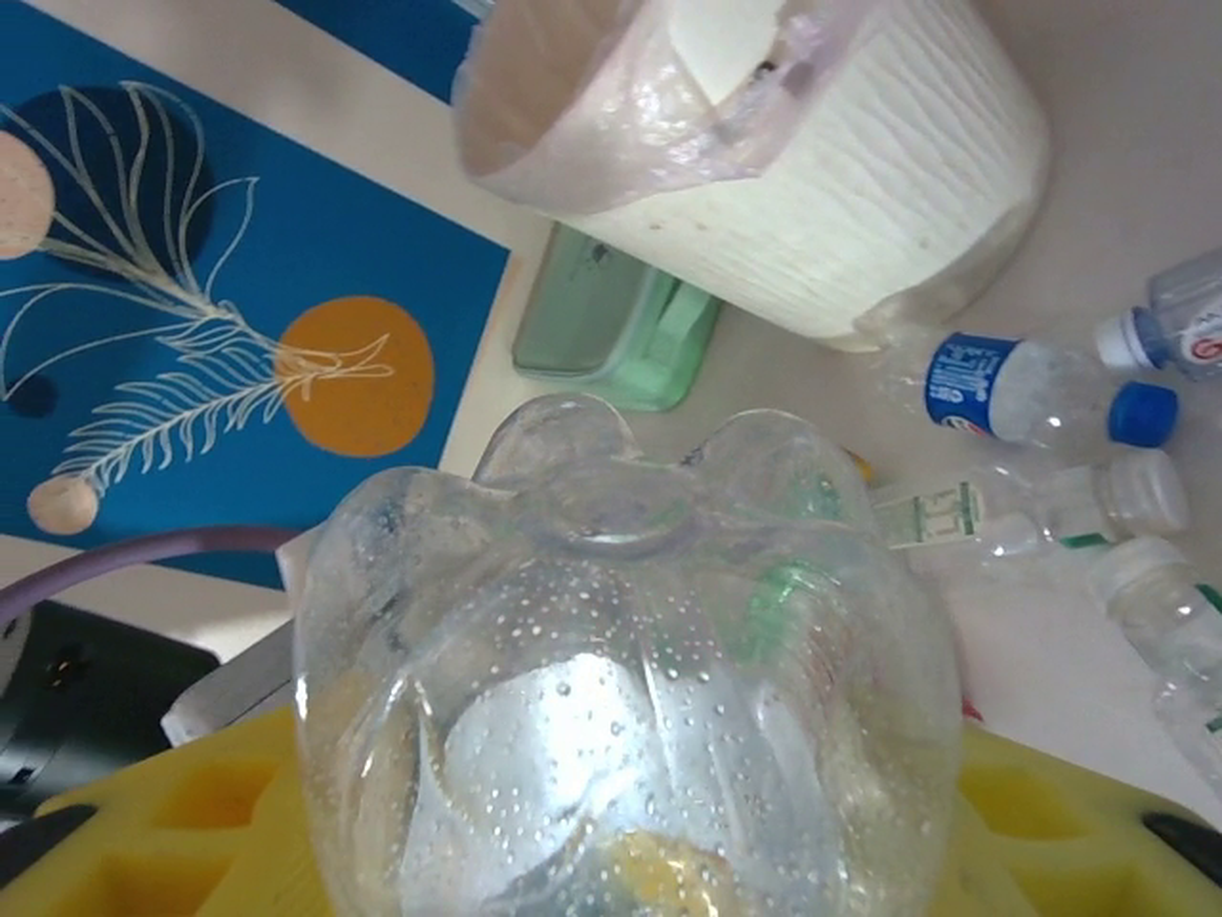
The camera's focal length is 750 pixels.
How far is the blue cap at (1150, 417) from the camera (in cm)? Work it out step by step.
True span ≈ 3.0 cm
Edges: (1110, 409), (1175, 422)
Span in the image = √((1175 - 1110)² + (422 - 409)²) = 66 px
Depth = focal length · true span / span in the image = 750 · 3.0 / 66 = 34.1 cm
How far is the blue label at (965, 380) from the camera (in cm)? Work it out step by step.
True span ≈ 5.0 cm
Edges: (953, 426), (978, 337)
Span in the image = √((978 - 953)² + (426 - 337)²) = 92 px
Depth = focal length · true span / span in the image = 750 · 5.0 / 92 = 40.8 cm
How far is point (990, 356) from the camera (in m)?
0.40
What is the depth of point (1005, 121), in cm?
43.0
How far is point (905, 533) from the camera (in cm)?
40.6
